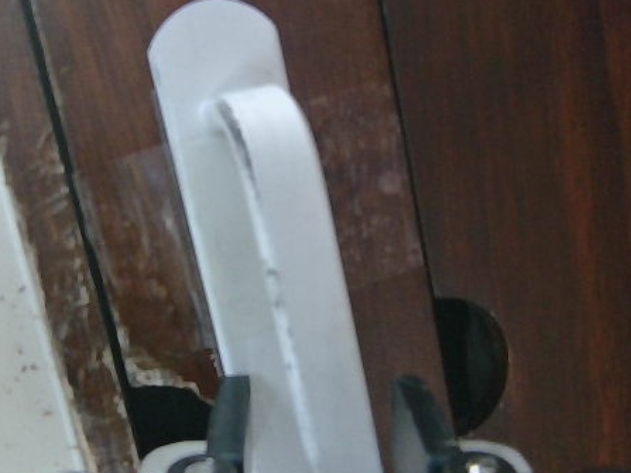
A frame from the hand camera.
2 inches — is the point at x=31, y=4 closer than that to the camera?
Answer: no
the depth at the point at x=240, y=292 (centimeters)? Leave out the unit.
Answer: 14.2
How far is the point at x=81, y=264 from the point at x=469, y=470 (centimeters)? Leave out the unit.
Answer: 9.0
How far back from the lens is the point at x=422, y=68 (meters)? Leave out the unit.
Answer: 0.168
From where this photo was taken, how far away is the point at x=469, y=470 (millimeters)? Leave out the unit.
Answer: 110
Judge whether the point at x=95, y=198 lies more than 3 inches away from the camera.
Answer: yes
